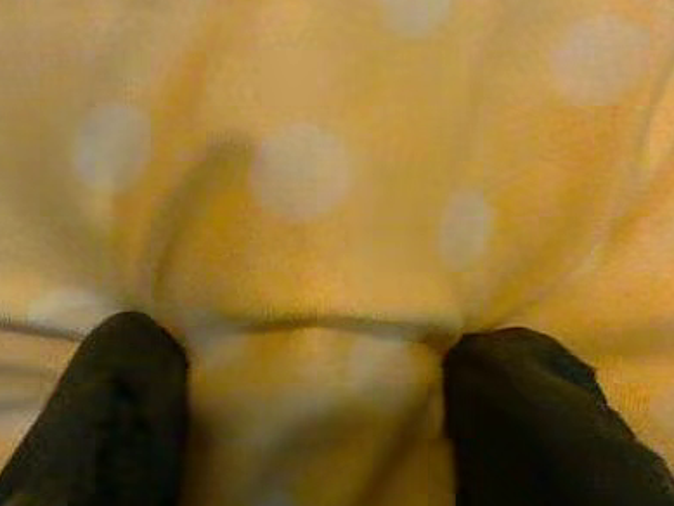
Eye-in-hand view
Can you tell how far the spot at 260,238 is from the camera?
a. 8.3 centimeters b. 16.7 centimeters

a

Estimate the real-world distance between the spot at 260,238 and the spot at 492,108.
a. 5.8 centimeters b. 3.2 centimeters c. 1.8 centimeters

b

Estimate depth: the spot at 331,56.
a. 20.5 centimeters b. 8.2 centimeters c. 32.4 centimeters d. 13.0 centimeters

b

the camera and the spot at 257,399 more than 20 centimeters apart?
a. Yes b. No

b

